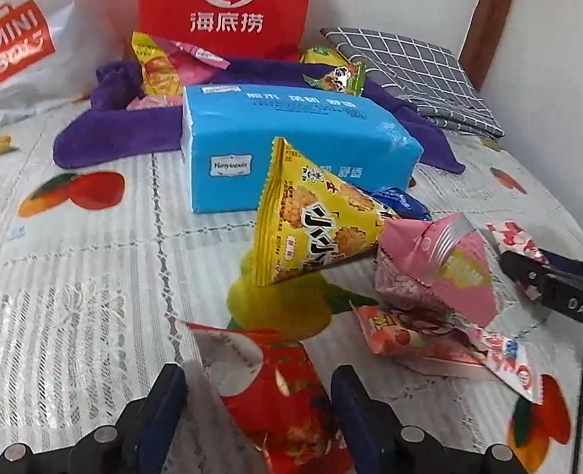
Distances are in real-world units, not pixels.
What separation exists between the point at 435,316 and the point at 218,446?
111mm

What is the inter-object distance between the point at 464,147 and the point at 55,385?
51.4cm

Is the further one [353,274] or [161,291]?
[353,274]

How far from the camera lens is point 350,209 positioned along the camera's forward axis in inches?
5.79

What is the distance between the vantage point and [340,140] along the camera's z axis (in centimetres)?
18.7

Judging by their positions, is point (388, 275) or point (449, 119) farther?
point (449, 119)

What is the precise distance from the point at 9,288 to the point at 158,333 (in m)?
0.097

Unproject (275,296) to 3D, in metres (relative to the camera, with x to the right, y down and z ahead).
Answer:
(-0.008, 0.029, 0.156)

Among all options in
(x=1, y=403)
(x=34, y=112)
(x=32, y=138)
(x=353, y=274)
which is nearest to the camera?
(x=1, y=403)

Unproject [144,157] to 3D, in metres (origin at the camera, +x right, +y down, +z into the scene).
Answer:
(-0.113, -0.067, 0.232)

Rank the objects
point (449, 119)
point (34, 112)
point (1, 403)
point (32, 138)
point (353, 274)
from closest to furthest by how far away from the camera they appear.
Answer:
point (1, 403)
point (353, 274)
point (32, 138)
point (34, 112)
point (449, 119)

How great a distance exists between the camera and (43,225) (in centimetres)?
16.1

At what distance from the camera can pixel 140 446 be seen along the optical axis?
2.32 inches

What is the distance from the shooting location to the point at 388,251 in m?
0.135

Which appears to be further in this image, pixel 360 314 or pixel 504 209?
pixel 504 209

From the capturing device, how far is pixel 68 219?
169 millimetres

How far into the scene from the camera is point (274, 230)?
0.142m

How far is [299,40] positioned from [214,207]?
354 millimetres

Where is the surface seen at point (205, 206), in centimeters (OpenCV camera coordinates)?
(-5.0, -1.9, 18.7)

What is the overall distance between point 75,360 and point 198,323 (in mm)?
59

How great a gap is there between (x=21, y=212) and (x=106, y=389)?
0.154 m

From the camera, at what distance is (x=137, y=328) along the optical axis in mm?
127

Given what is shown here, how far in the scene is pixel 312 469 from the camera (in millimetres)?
87
